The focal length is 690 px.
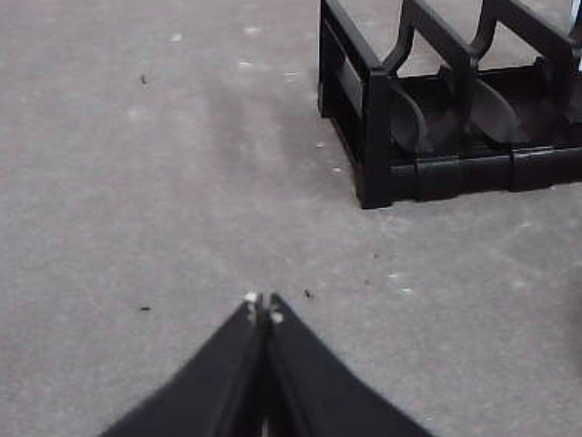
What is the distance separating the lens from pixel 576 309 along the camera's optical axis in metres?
0.308

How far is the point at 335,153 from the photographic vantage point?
0.416 meters

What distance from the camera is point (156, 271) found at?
0.329m

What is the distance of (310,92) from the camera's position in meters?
0.482

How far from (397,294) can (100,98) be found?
0.881ft

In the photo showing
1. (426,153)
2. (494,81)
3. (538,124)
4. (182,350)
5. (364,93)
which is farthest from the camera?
(494,81)

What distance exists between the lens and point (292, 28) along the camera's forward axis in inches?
22.90

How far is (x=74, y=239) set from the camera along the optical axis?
34.8cm

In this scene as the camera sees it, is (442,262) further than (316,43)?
No

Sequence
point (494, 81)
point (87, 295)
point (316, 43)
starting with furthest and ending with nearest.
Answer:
point (316, 43)
point (494, 81)
point (87, 295)

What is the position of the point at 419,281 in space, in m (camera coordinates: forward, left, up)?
(0.323, -0.059, -0.029)

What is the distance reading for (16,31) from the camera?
0.584 meters

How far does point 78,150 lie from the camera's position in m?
0.419

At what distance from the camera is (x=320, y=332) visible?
11.72 inches

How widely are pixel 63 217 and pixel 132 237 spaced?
0.043 m

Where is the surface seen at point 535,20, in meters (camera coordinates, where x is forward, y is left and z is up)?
(0.377, -0.132, 0.107)

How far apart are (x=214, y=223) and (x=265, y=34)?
0.872ft

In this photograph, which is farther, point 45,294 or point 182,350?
point 45,294

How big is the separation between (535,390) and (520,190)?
0.450 feet

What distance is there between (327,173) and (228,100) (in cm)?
11.5

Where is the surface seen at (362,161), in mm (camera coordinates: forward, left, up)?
(358, -37, 30)

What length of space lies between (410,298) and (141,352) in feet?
0.391

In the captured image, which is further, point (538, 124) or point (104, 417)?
point (538, 124)
